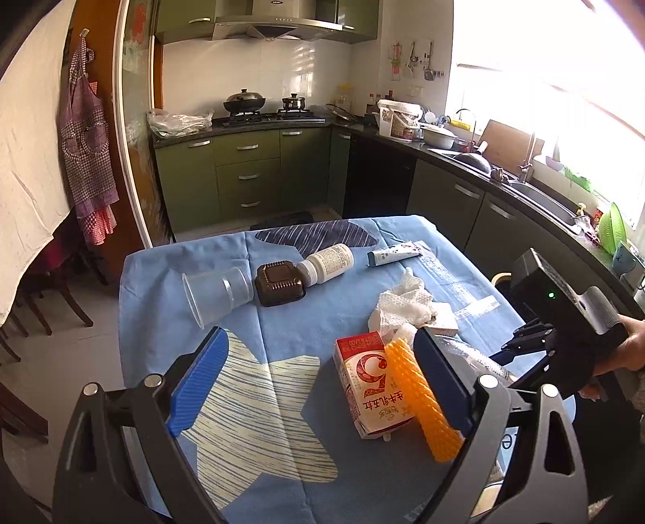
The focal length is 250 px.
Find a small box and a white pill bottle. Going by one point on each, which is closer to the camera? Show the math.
Small box: pixel (379, 408), depth: about 20.4 cm
White pill bottle: pixel (330, 263), depth: about 36.8 cm
Compare the depths: 20.4 < 36.8
Answer: small box
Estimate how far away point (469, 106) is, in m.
1.193
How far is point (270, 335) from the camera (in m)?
0.306
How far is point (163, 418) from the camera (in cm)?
5.4
